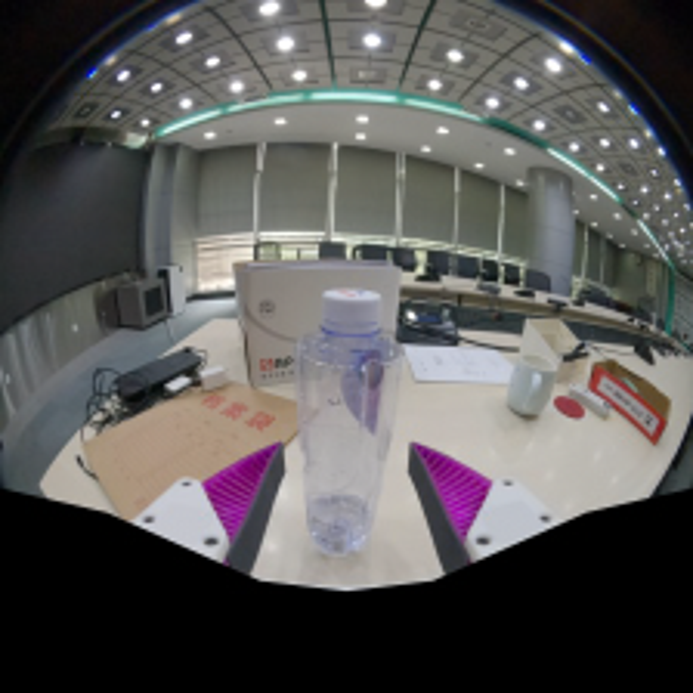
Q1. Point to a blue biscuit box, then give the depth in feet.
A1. Not visible.

Q2. Point to any table.
A2. [496, 434]

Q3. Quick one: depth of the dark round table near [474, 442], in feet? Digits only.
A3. Dark round table not found.

